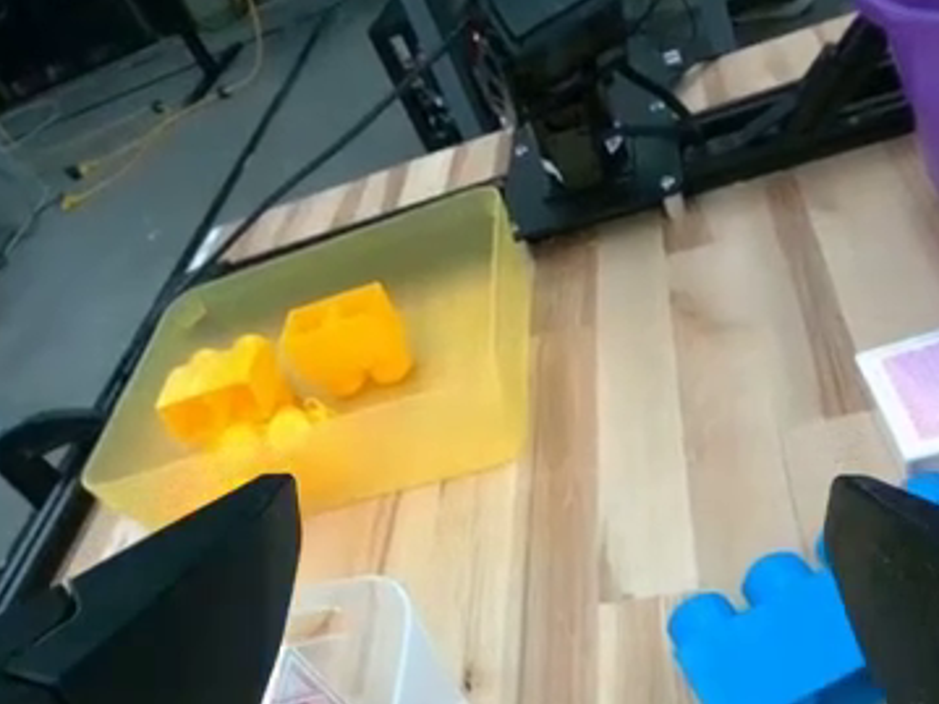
Which is further into the scene, the yellow plastic building brick located at (346, 336) or the yellow bin?
Answer:
The yellow plastic building brick.
check: width of the yellow plastic building brick located at (346, 336) < 4 cm? Yes or no?
Answer:
No.
How long would a straight line from the yellow plastic building brick located at (346, 336) to the yellow bin located at (432, 427) be?
Answer:
Roughly 11.2 cm.
